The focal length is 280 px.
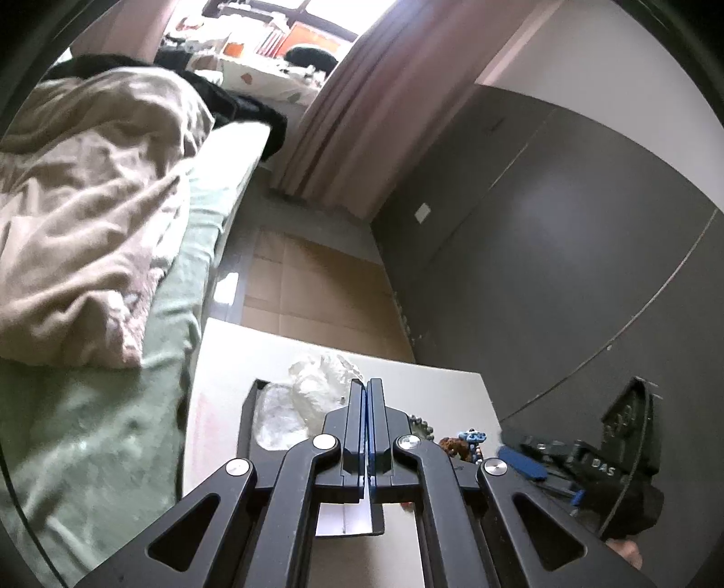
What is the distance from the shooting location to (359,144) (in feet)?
4.20

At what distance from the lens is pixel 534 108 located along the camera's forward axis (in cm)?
77.1

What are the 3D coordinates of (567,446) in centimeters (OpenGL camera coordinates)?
(14.1, -9.2, -13.9)

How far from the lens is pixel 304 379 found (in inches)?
5.55

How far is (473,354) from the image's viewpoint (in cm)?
88.6

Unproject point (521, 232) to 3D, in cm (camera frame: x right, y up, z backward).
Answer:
(53.4, 27.9, -81.0)

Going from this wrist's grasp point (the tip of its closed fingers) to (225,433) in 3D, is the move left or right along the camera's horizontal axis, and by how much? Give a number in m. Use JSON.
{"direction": "left", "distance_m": 0.118}

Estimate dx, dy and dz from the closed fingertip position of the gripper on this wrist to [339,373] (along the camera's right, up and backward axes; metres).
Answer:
(-0.013, 0.004, -0.013)

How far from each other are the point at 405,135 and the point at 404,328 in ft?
3.38

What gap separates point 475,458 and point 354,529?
189 millimetres

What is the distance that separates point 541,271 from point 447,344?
437mm

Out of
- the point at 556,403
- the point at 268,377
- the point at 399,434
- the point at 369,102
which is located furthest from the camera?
the point at 369,102

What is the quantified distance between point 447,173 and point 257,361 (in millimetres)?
1299

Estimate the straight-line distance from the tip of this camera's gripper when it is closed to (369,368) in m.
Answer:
0.22

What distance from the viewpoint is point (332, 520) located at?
0.20m

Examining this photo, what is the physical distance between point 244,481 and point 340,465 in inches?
1.15

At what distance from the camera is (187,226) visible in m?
0.34

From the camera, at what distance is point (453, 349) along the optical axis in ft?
3.18

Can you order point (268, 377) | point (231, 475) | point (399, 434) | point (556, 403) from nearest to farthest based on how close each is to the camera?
point (231, 475)
point (399, 434)
point (268, 377)
point (556, 403)

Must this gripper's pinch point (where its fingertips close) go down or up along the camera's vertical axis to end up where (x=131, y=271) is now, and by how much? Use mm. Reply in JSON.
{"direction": "up", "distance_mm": 79}

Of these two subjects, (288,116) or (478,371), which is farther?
(288,116)

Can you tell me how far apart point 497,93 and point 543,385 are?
1375 millimetres

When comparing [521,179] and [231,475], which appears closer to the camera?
[231,475]

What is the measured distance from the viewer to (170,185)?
30.9 cm

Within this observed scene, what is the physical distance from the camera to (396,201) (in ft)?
5.05

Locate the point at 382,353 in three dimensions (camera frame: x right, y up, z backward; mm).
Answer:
(70, -149, -1056)
